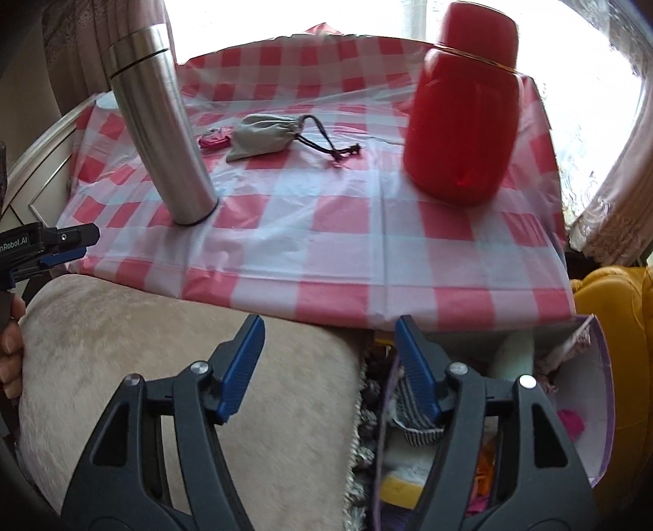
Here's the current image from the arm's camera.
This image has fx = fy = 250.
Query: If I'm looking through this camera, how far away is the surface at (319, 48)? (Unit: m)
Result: 0.463 m
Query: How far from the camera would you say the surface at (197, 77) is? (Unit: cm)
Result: 48.8 cm
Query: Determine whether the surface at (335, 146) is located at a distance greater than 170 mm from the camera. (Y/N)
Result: Y
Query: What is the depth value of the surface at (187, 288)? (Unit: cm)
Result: 20.6 cm
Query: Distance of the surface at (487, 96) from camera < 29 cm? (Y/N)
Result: Y
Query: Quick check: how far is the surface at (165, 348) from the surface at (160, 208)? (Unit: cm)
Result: 21.9 cm
